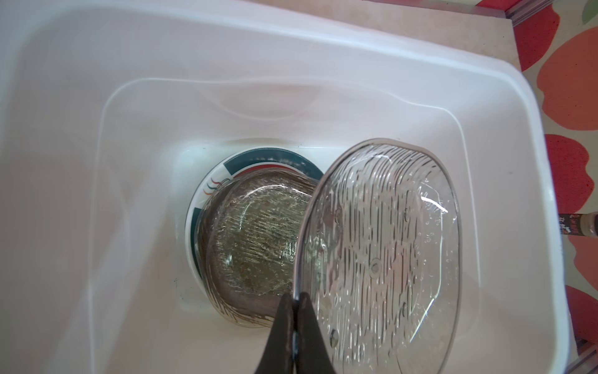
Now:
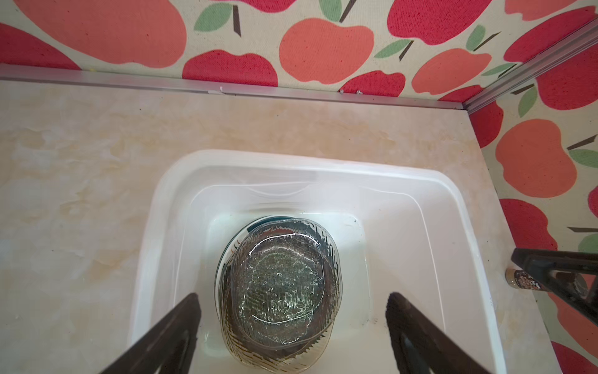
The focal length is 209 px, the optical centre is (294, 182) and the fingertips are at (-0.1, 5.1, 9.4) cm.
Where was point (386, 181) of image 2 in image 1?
[424, 78]
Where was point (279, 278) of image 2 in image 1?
[275, 220]
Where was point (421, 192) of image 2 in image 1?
[472, 99]
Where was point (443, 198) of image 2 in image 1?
[505, 106]
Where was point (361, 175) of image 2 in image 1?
[389, 63]
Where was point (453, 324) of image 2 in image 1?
[491, 283]
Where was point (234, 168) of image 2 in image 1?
[167, 28]
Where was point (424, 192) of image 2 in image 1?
[476, 100]
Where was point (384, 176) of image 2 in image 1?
[425, 65]
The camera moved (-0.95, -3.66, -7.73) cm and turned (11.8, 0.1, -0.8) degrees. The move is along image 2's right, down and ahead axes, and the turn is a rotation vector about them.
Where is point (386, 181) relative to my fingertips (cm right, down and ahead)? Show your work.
Match in image 1: (424, 78)
Lens distortion: small, but non-square pixels can throw off triangulation
Depth by eye ≈ 24.4 cm
Right of the camera = (x − centre x) × depth ÷ focal length = (386 − 294) × 24.4 ÷ 209 = 10.7 cm
Down from the camera = (y − centre y) × depth ÷ focal length = (181 − 182) × 24.4 ÷ 209 = -0.1 cm
From the fingertips = (right, down, depth) − fingertips = (10.7, -0.1, 24.4) − (-0.1, 5.1, 9.4) = (10.8, -5.2, 15.0) cm
Between the fingers? no
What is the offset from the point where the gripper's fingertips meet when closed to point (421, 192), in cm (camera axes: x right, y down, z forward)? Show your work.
Match in image 1: (472, 99)
Lens distortion: small, but non-square pixels can throw off triangulation
Depth by eye ≈ 26.7 cm
Right of the camera ≈ 16.2 cm
Down from the camera ≈ 1.1 cm
From the fingertips = (right, down, depth) − fingertips = (16.2, 1.1, 26.7) − (-0.1, 5.1, 9.4) = (16.3, -4.0, 17.3) cm
Between the fingers? no
